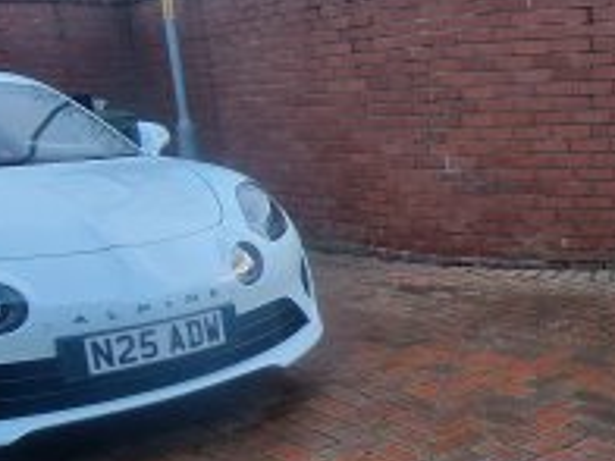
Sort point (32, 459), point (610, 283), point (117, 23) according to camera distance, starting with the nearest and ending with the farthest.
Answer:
point (32, 459) → point (610, 283) → point (117, 23)

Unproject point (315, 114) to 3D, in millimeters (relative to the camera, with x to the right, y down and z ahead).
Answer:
(96, -748, 6011)

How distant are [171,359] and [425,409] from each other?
2.78 ft

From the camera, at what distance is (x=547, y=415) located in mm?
2854

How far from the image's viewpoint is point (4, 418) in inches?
105

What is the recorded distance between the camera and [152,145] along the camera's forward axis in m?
4.10

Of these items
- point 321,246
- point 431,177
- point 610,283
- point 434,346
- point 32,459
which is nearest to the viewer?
point 32,459

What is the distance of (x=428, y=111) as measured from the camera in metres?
5.17

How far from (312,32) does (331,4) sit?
275 millimetres

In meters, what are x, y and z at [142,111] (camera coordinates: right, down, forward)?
(-1.40, -1.11, 9.14)

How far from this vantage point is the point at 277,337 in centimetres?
306

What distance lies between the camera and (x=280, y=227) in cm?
333

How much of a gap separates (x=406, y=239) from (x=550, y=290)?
4.14ft

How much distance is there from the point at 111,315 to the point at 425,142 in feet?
9.58

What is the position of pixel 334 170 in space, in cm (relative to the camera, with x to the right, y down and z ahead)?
(21, -38, 596)

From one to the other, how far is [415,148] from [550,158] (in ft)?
2.87

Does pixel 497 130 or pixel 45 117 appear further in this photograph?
pixel 497 130

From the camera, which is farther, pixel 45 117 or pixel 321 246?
pixel 321 246

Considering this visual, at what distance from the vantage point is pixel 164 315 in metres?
2.74

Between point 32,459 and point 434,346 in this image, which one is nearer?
point 32,459

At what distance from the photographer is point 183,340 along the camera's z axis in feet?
9.09

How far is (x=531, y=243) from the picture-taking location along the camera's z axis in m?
4.93

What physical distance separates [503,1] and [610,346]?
2114 mm
